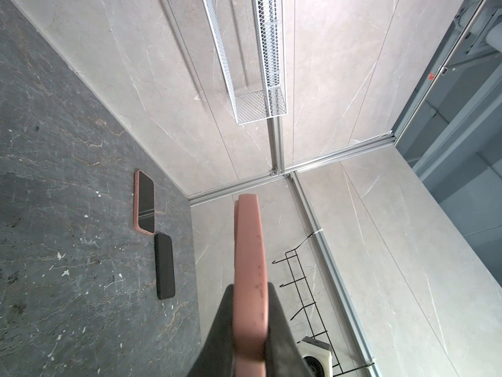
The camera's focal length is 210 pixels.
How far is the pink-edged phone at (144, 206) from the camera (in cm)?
53.0
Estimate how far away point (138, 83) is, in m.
0.501
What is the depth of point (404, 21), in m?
0.536
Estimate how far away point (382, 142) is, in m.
0.939
